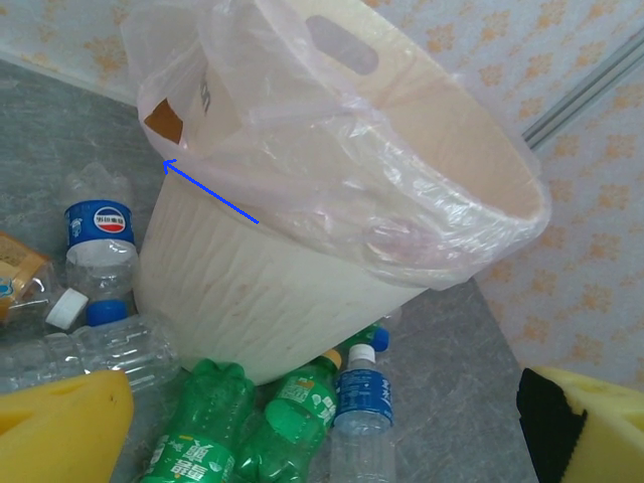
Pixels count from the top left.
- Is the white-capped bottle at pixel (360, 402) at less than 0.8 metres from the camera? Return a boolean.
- true
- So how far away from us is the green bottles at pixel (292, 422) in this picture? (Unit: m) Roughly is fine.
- 0.34 metres
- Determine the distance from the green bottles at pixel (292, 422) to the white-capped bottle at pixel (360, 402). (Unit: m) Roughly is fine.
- 0.08 metres
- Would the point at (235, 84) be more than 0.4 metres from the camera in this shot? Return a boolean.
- false
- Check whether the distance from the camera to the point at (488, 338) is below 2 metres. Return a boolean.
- true
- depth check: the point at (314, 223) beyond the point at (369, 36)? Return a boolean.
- false
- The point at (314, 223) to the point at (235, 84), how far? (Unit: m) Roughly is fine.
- 0.08 metres
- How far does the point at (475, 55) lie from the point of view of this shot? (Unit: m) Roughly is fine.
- 0.67 metres
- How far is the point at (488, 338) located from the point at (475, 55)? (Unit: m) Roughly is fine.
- 0.50 metres
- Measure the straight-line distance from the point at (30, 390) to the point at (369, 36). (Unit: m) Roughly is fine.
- 0.39 metres
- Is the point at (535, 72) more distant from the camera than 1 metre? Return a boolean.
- false
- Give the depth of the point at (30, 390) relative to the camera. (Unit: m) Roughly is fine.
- 0.08 metres
